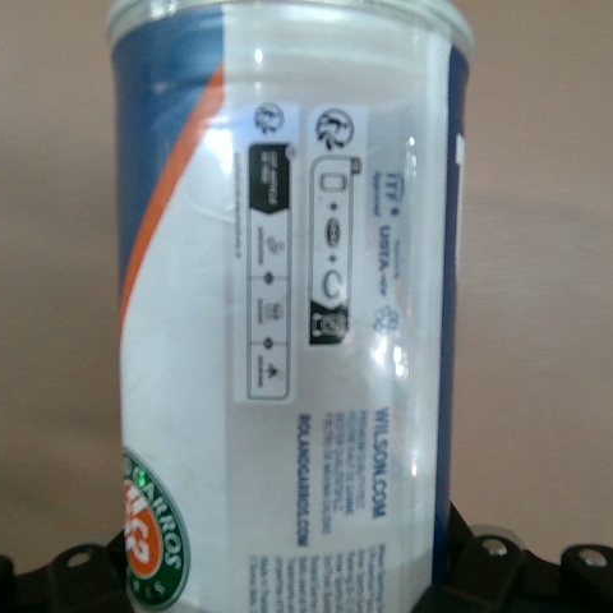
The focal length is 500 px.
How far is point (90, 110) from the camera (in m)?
0.224
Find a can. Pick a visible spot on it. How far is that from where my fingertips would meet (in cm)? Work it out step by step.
Where the fingertips would meet: at (305, 488), depth ~ 16.4 cm
Can: at (290, 141), depth ~ 8.0 cm
Ahead = object depth - fingertip depth = 8.0 - 16.4 = -8.4 cm
Right of the fingertips ~ 0.3 cm
Down from the fingertips ~ -8.7 cm
Straight-line distance = sqrt(ahead**2 + right**2 + down**2) = sqrt((-8.4)**2 + 0.3**2 + (-8.7)**2) = 12.1 cm
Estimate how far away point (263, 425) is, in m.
0.084
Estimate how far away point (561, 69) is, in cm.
21.7
